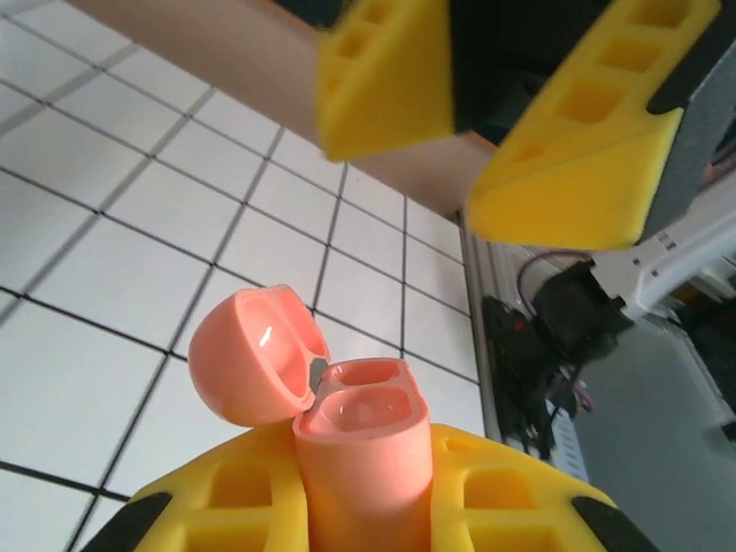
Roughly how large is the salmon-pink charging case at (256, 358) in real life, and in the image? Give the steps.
True size: about 2.1 cm
Endpoints: (227, 300), (287, 418)
Apparent size = sqrt((287 - 227)^2 + (418 - 300)^2) = 132 px
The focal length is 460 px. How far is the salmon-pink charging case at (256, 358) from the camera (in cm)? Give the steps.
Distance = focal length * true size / apparent size = 460 * 2.1 / 132 = 7.3 cm
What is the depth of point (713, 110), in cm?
9.1
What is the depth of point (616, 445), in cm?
55.5
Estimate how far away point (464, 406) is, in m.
0.455
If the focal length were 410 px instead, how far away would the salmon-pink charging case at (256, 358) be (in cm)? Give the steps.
Distance = focal length * true size / apparent size = 410 * 2.1 / 132 = 6.5 cm
